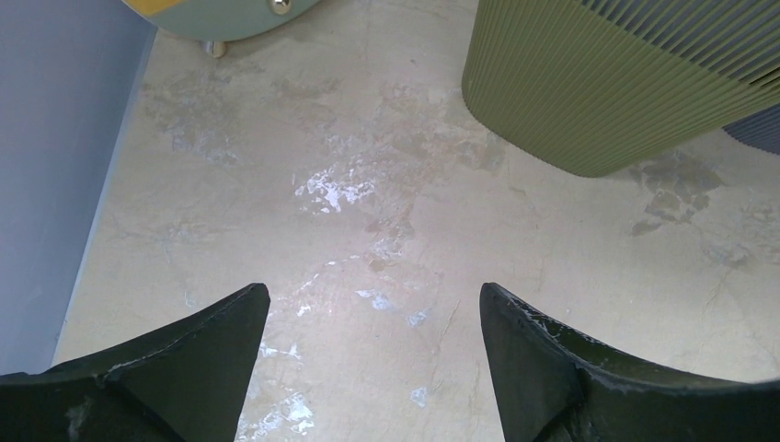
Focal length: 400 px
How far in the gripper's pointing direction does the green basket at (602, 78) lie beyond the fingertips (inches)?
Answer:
roughly 6.4 inches
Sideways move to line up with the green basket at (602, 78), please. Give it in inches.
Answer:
right by 5.7 inches
